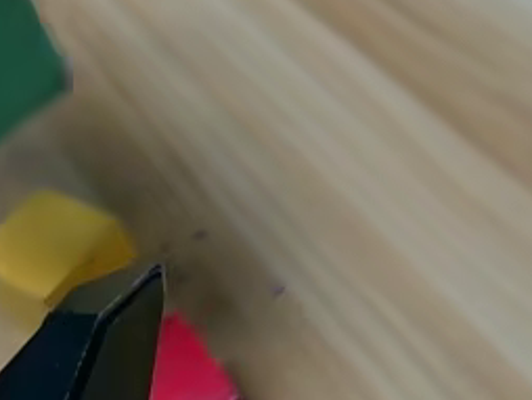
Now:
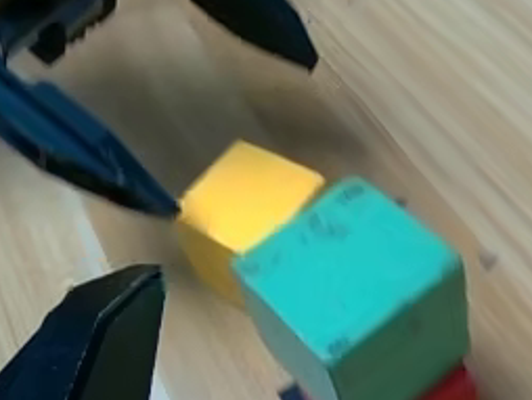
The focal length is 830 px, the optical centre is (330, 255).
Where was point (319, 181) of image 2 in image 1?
[115, 222]
